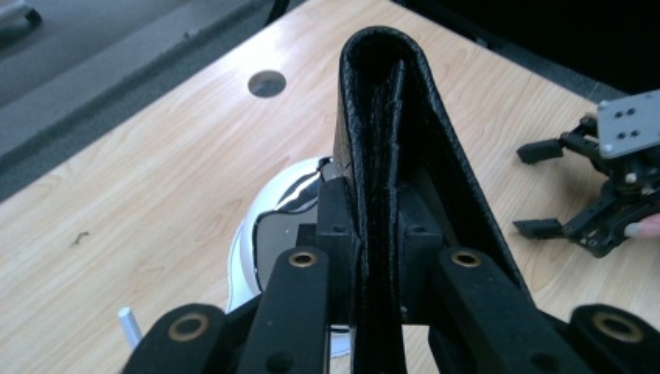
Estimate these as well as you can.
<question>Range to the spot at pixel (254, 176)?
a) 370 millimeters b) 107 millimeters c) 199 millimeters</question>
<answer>a) 370 millimeters</answer>
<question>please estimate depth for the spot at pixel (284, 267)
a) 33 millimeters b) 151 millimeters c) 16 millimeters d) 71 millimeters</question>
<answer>d) 71 millimeters</answer>
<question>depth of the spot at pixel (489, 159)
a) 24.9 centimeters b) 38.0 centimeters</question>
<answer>b) 38.0 centimeters</answer>
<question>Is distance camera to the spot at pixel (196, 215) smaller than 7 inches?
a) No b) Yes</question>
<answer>a) No</answer>
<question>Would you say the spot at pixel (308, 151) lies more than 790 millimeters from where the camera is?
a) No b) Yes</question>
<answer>a) No</answer>
